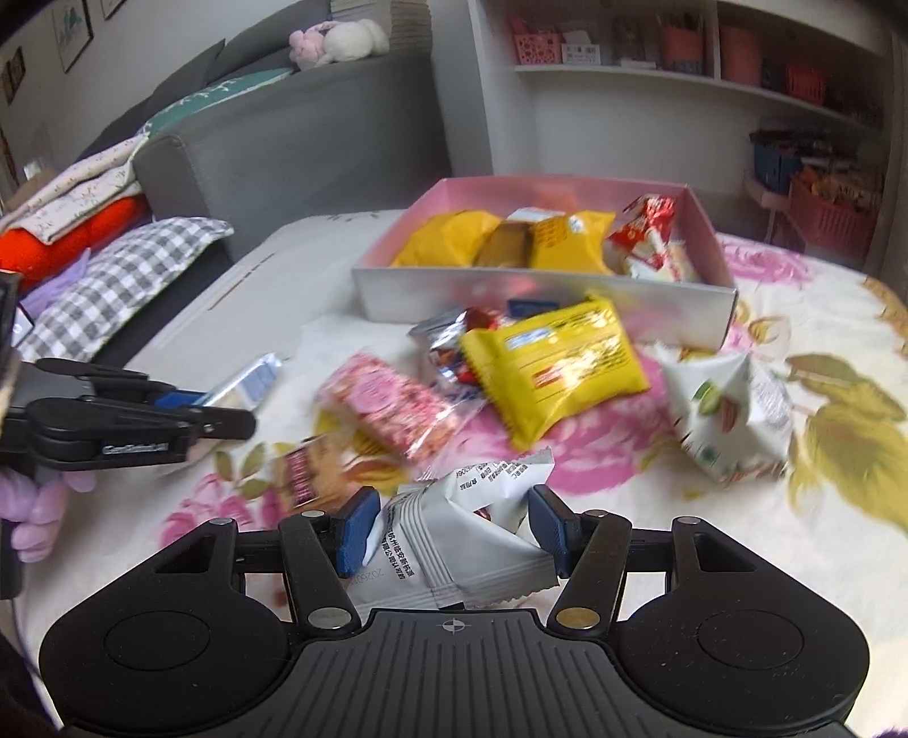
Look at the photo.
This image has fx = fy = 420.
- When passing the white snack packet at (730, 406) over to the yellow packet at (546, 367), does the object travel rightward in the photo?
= no
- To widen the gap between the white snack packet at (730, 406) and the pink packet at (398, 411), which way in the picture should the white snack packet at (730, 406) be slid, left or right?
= right
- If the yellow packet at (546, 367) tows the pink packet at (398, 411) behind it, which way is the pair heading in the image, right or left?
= right
